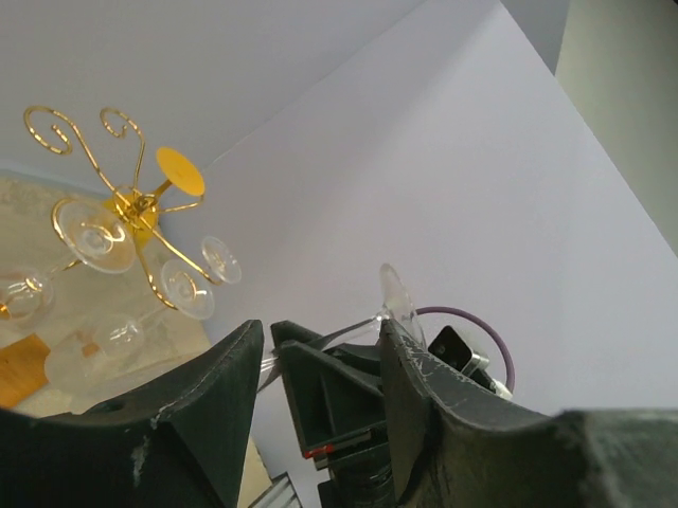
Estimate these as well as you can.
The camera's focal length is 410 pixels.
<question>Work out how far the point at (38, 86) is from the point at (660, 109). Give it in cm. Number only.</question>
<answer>228.0</answer>
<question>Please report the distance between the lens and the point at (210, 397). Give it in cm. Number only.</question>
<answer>8.5</answer>
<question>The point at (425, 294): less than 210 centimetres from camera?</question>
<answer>Yes</answer>
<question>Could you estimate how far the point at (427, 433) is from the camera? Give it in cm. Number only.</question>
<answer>7.0</answer>
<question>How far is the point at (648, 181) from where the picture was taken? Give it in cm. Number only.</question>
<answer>183.0</answer>
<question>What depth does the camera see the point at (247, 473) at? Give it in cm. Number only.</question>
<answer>83.0</answer>
